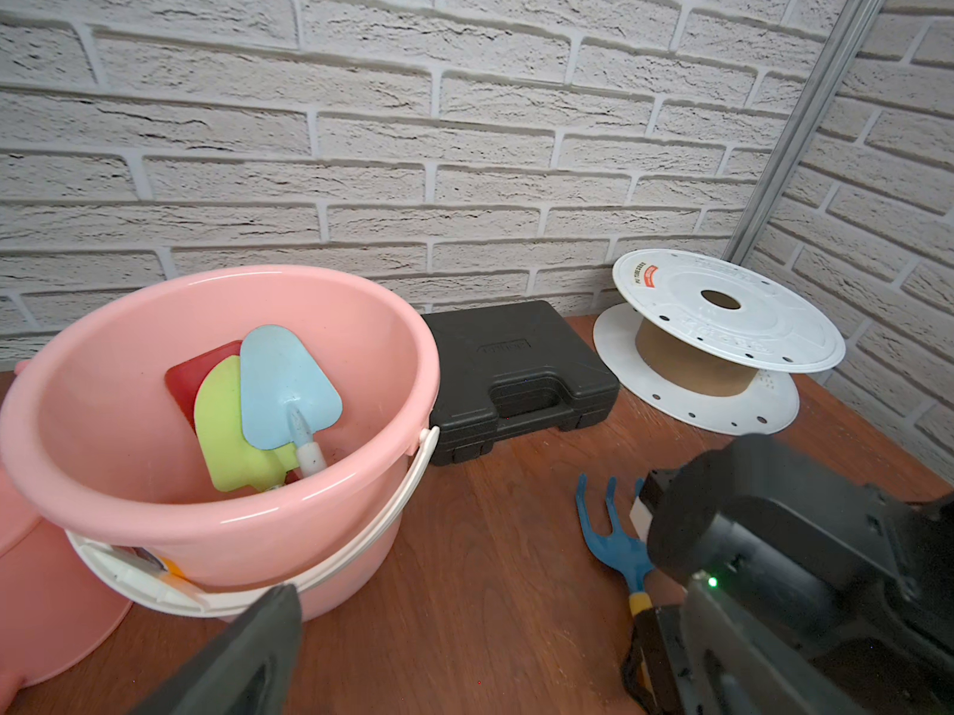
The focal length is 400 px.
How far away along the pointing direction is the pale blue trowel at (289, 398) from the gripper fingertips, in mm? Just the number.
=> 212
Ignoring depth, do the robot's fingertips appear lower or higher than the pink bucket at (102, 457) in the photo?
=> lower
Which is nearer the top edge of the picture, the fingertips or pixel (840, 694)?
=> the fingertips
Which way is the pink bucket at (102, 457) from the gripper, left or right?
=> left
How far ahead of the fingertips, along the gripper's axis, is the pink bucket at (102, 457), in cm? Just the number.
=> 12.1
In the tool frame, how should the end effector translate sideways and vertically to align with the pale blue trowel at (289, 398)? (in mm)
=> 162 to the left; 76 down
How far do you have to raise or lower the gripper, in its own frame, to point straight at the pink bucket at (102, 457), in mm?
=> 58 down
